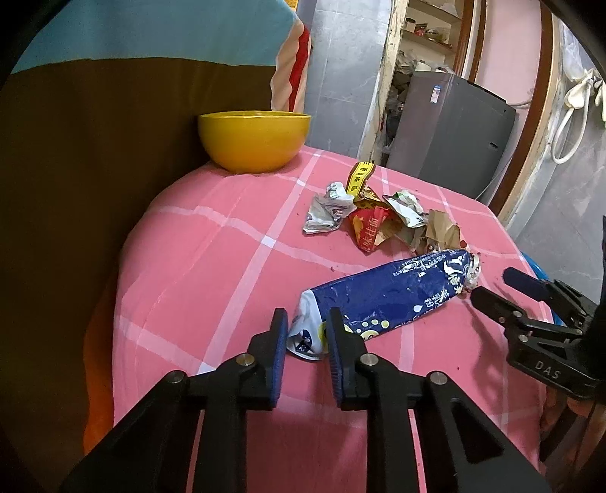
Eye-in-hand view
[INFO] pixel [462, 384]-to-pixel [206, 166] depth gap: 0.14 m
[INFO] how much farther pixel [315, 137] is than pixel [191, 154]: 0.45 m
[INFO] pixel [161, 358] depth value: 0.09 m
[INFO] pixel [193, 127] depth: 0.21 m
